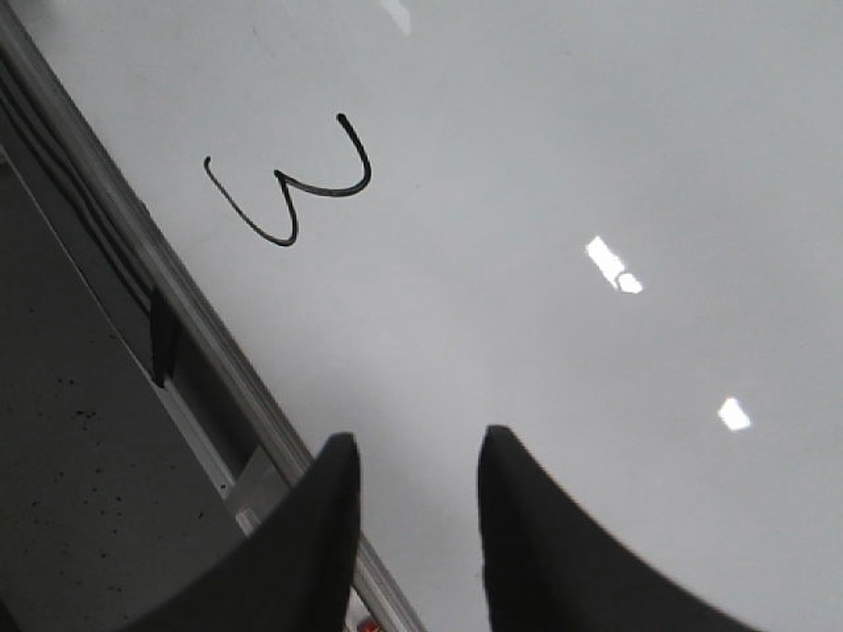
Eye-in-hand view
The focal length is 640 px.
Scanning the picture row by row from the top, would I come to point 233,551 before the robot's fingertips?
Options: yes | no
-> no
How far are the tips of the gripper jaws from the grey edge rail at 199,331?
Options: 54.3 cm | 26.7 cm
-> 26.7 cm
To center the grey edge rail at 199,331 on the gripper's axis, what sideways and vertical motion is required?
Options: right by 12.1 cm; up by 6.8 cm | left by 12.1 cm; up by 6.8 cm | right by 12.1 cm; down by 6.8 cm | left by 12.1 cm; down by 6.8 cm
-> left by 12.1 cm; down by 6.8 cm
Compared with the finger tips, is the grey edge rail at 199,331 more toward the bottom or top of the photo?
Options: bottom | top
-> top
